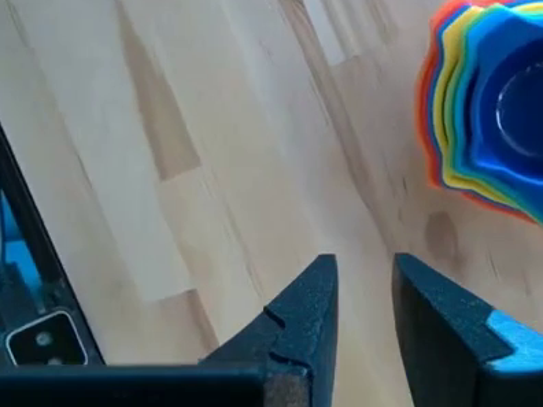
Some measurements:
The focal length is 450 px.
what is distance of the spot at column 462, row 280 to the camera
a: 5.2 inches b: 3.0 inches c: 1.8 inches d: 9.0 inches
d
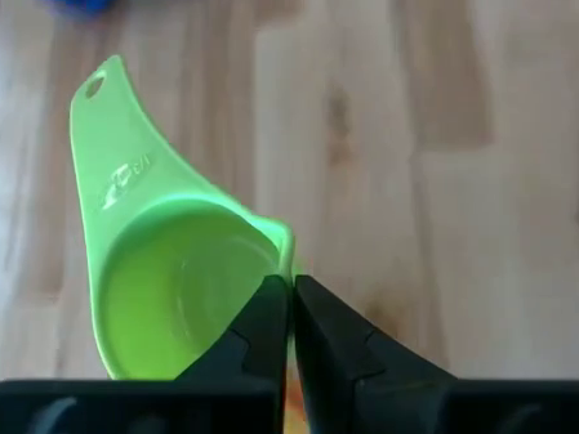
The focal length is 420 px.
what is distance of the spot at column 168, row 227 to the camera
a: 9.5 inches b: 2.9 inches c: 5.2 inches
c
